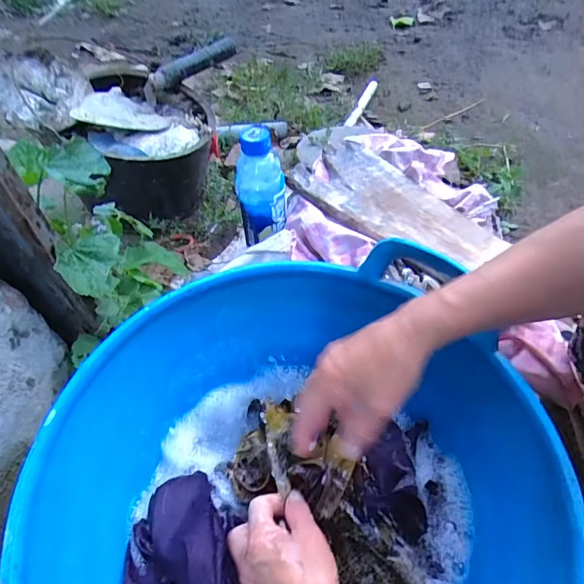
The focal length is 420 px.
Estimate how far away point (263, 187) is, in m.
0.587
